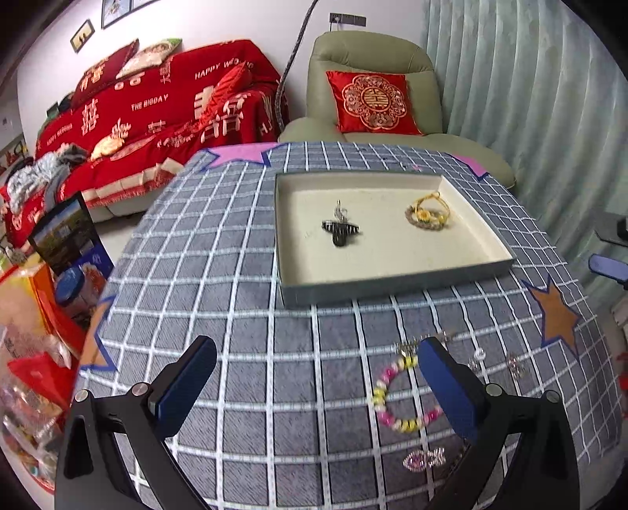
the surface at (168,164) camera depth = 33 in.
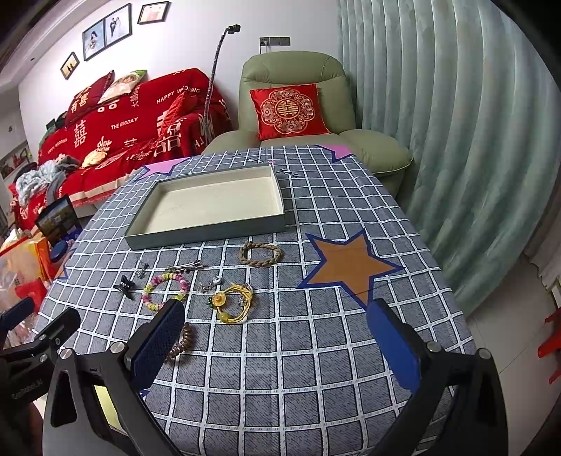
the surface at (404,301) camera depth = 10 in.
